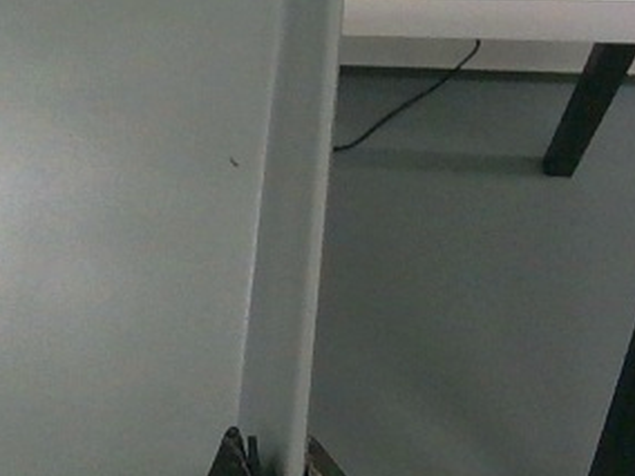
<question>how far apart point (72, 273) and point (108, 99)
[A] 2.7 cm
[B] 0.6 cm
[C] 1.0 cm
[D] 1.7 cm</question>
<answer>[A]</answer>
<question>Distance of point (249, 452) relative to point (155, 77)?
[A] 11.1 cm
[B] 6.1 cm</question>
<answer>[B]</answer>
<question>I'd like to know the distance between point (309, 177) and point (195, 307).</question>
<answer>2.6 cm.</answer>
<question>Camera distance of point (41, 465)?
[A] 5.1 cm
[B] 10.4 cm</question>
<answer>[B]</answer>
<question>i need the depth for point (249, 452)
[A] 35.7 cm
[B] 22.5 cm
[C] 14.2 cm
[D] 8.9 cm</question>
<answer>[D]</answer>
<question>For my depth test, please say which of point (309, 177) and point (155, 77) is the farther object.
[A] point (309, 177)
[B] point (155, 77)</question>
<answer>[B]</answer>
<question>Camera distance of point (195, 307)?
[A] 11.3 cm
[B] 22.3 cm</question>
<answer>[A]</answer>
